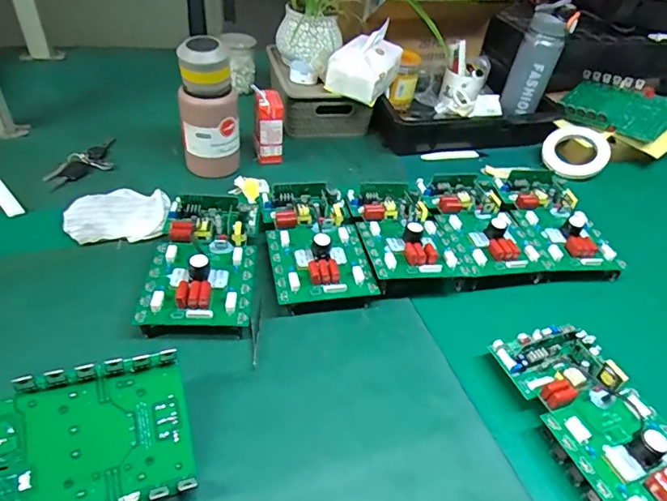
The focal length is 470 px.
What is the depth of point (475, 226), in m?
0.69
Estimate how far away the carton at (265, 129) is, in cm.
80.7
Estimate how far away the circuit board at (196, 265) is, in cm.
59.8
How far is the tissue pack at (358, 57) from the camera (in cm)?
87.1
